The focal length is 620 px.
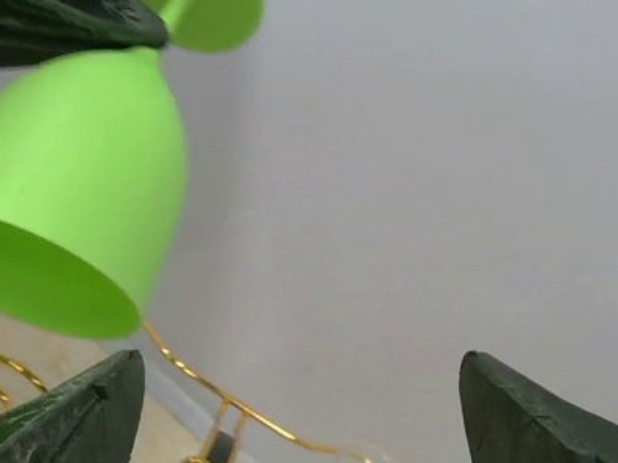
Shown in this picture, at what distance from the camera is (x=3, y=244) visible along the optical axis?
0.678 ft

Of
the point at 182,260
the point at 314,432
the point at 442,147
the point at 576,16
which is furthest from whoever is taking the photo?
the point at 182,260

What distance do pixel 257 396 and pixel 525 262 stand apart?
34.3 centimetres

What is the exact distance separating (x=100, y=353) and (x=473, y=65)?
54.5cm

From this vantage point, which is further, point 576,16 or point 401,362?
point 401,362

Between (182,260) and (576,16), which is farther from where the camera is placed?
(182,260)

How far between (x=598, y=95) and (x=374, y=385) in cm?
34.9

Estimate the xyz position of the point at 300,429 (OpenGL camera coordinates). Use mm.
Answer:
(-10, -226, -690)

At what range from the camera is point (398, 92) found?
0.611 m

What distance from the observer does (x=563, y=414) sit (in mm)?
100

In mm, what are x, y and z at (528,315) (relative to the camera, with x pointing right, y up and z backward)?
(204, -78, -564)

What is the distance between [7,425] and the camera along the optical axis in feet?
0.311

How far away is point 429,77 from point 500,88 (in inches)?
2.68

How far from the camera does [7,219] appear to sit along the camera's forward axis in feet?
0.580

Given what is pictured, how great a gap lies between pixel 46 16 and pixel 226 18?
0.090 metres

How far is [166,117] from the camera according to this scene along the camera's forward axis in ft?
0.790

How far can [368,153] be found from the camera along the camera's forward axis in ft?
2.069

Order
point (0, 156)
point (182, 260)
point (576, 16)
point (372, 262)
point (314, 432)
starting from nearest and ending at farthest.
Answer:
point (0, 156) → point (576, 16) → point (372, 262) → point (314, 432) → point (182, 260)

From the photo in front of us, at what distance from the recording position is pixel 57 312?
0.716 feet

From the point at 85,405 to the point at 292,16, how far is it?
0.605 m

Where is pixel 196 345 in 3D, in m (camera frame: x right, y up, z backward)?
(-0.139, -0.141, -0.755)

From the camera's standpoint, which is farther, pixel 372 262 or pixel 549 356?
pixel 372 262

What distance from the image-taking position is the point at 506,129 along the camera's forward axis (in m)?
0.564
